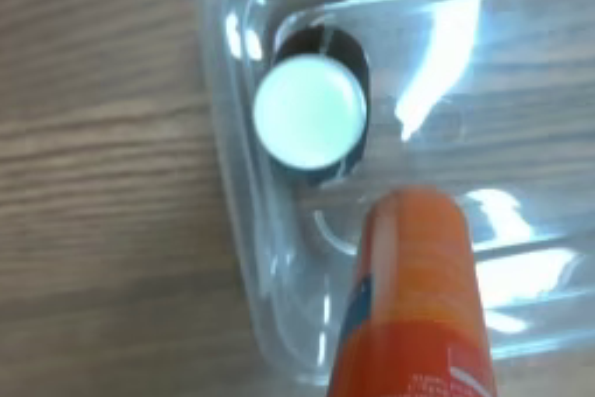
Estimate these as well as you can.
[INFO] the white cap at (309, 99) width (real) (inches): 1.1
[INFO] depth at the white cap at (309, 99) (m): 0.198
